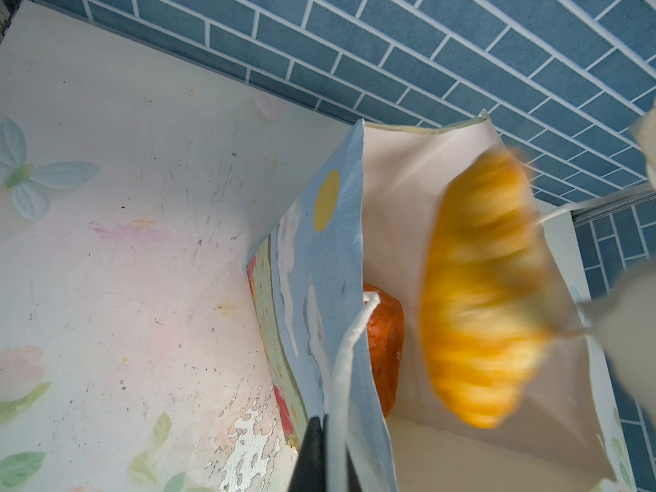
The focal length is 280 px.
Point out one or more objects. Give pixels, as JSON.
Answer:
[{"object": "croissant", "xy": [484, 298]}, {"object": "orange bread", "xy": [383, 345]}]

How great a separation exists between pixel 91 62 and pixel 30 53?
0.06 meters

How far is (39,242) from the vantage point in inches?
11.42

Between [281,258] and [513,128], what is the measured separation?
548 mm

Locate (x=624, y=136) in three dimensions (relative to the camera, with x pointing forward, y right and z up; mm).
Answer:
(550, 555, 190)

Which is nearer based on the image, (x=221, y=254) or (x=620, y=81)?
(x=221, y=254)

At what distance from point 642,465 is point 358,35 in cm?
96.6

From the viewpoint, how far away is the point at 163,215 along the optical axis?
0.35 meters

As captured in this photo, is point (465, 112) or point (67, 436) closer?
point (67, 436)

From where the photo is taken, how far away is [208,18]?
0.41 metres

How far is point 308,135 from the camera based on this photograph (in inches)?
18.96

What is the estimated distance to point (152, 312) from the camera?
30.8cm

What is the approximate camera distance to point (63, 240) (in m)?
0.30

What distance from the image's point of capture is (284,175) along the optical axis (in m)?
0.44

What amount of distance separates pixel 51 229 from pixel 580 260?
102.4cm

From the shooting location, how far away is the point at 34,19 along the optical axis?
14.56 inches

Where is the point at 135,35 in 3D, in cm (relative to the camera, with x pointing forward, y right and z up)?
(43.0, -28.7, 29.1)

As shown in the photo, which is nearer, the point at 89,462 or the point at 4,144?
the point at 89,462
